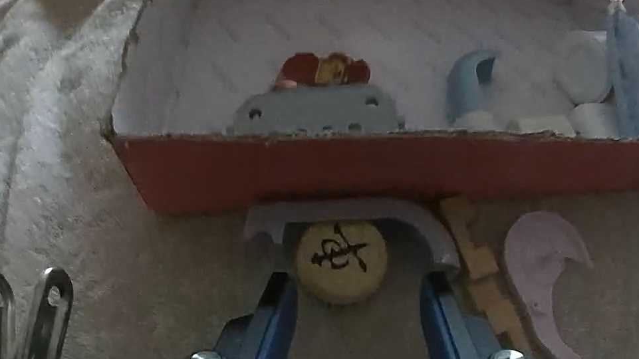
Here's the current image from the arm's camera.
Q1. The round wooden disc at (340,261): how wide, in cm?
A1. 3.2cm.

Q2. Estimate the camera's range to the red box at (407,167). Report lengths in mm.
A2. 129mm.

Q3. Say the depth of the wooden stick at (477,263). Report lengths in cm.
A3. 14.0cm.

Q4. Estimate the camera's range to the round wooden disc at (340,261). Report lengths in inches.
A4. 5.2in.

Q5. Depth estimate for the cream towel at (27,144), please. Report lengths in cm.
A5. 14.2cm.

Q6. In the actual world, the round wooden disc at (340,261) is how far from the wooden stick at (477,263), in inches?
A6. 1.9in.

